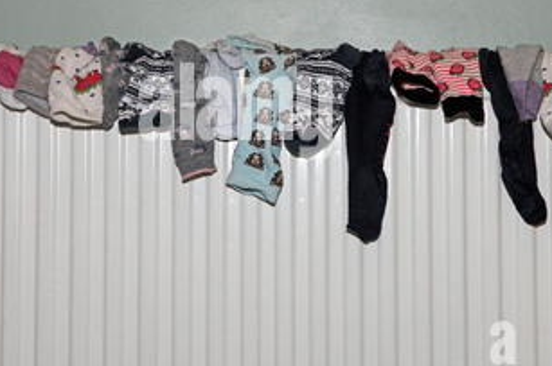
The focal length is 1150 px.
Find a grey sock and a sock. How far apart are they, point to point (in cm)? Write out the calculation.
Grey sock: pixel (189, 113), depth ≈ 135.3 cm
Sock: pixel (369, 146), depth ≈ 134.8 cm
Offset in the image plane ≈ 21.4 cm
Depth offset = 135.3 − 134.8 = 0.5 cm
Total distance = √(offset in the image plane² + depth offset²) = √(21.4² + 0.5²) = 21.4 cm
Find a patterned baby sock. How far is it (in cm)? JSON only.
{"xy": [263, 119], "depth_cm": 135.7}
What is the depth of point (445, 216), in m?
1.36
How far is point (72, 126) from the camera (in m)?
1.38
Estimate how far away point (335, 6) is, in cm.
144.2
